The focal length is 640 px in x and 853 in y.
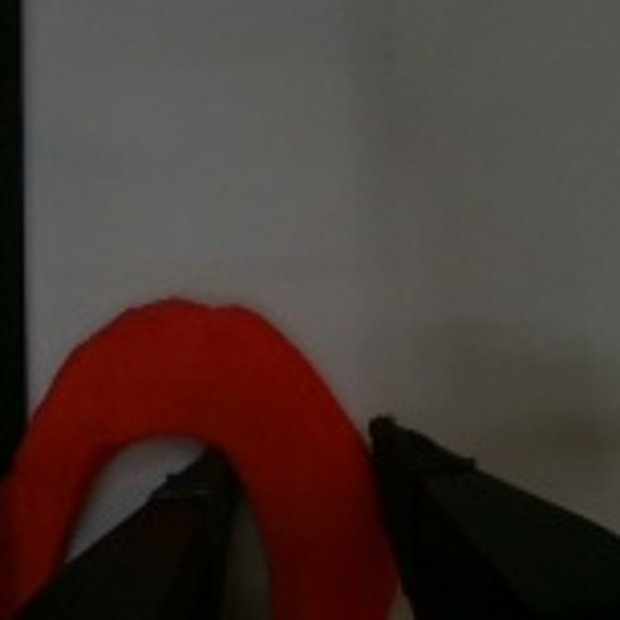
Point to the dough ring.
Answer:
(180,459)

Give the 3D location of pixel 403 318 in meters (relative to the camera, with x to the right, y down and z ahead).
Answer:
(0.022, 0.002, 0.155)

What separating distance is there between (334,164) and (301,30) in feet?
0.082

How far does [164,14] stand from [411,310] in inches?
3.09

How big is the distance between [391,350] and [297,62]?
0.184 ft

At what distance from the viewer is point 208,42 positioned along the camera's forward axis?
0.153 m

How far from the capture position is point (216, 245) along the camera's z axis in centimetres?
15.1

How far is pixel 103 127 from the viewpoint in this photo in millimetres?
150

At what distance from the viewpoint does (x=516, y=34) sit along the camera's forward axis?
160mm

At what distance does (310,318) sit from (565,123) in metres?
0.073

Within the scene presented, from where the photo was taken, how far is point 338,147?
0.155m

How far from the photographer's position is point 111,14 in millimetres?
151

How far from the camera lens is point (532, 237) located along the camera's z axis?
0.520ft

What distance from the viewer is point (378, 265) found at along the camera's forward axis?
0.155 metres

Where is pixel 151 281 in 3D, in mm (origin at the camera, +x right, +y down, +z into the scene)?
(-37, -5, 150)
